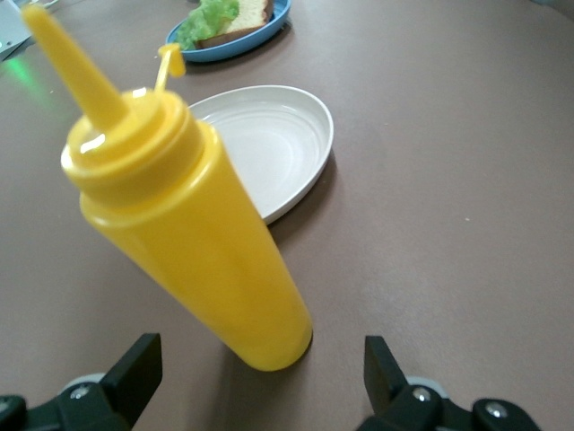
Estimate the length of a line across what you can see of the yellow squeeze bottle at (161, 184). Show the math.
Real size ≈ 4.4 cm
Endpoints: (88, 220), (225, 153)
Size in the image = √((225 − 88)² + (220 − 153)²) = 153 px
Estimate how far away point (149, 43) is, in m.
0.615
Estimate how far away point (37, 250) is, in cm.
31.5
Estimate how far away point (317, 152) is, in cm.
28.4
